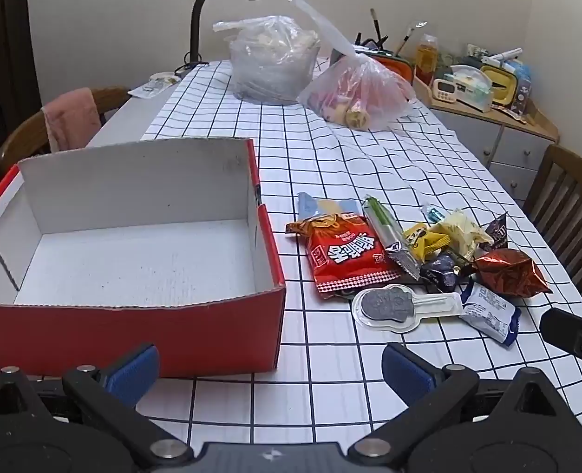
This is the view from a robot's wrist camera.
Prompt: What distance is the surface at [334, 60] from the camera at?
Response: 70.2 centimetres

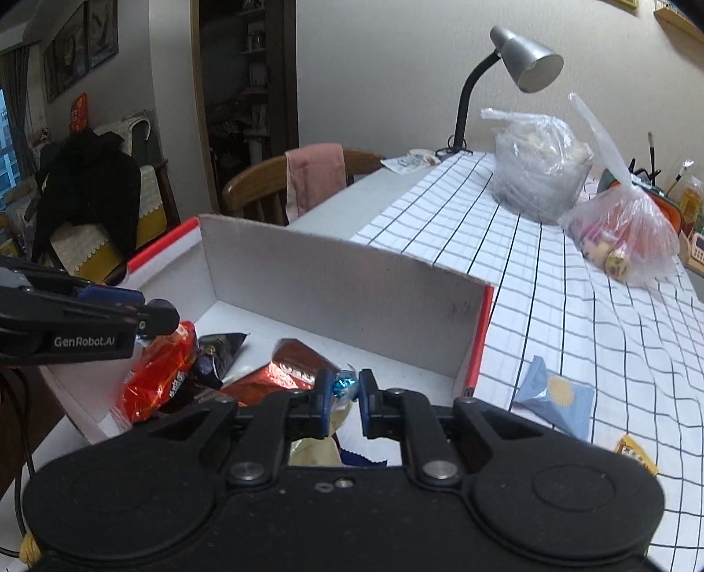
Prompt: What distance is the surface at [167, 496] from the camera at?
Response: 4.4 centimetres

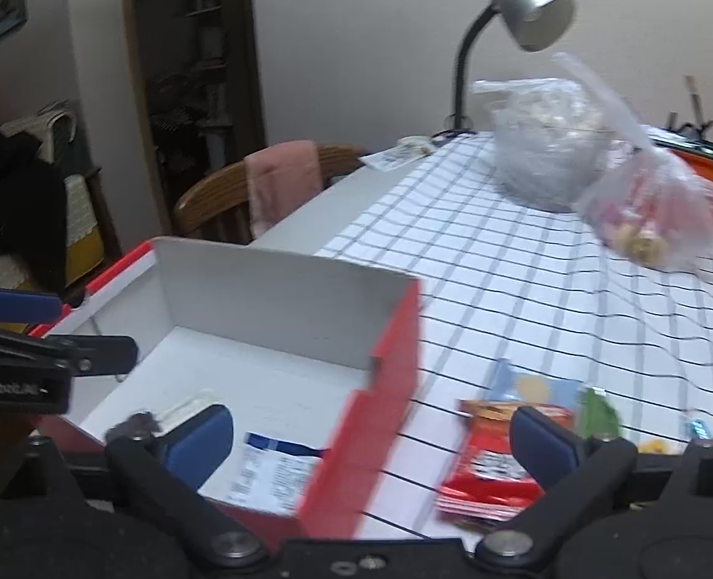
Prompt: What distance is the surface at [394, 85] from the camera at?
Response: 110.1 centimetres

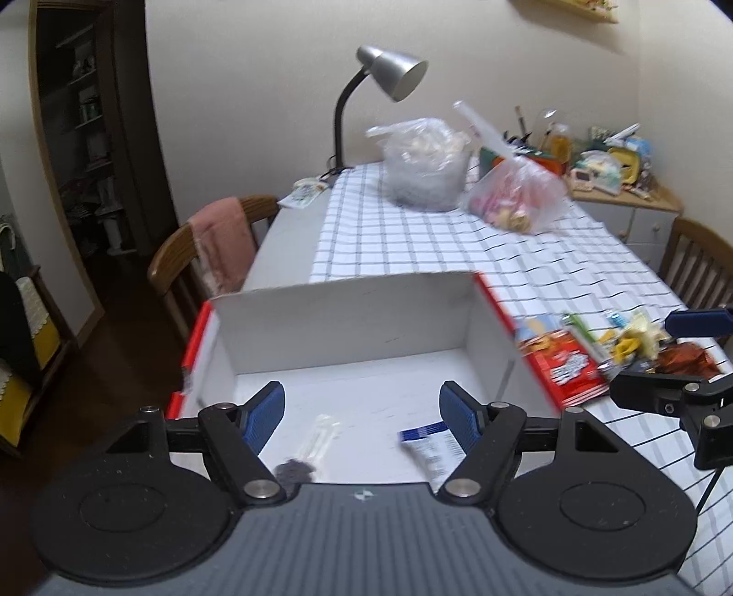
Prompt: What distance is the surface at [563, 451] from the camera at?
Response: 6.6 centimetres

